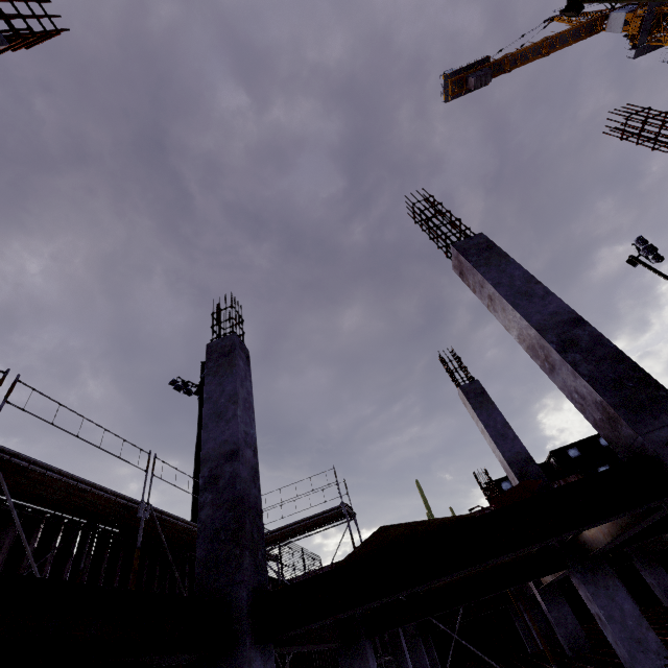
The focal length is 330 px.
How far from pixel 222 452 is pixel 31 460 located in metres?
4.31

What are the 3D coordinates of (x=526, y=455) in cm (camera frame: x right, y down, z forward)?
(466, 294, 809)

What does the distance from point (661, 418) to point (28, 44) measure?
8.50 m

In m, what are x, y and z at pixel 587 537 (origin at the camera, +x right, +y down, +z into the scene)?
(4.61, 3.70, 6.09)

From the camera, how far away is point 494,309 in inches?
217

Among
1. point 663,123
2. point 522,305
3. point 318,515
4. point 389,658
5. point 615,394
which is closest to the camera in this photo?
point 615,394

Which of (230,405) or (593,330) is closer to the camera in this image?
(593,330)

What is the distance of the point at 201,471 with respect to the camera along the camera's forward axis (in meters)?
4.65

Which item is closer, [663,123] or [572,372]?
[572,372]

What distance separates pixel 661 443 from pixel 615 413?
0.43 metres

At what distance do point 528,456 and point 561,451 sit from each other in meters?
27.6

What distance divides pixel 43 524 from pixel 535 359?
10654 mm

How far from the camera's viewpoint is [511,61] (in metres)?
45.3

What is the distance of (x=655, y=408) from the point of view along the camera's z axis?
3.52 metres

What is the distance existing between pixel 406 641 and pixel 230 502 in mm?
15087

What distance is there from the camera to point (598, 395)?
378 centimetres

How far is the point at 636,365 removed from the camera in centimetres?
386

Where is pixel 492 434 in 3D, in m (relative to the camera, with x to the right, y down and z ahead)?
(4.08, 2.60, 8.62)

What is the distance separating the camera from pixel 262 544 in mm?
4293

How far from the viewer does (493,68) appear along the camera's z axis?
45844mm

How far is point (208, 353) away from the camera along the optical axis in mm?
6246

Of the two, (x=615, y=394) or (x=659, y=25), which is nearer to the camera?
(x=615, y=394)

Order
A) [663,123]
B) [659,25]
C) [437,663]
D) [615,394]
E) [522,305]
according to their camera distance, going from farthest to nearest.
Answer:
[659,25] > [437,663] > [663,123] > [522,305] > [615,394]
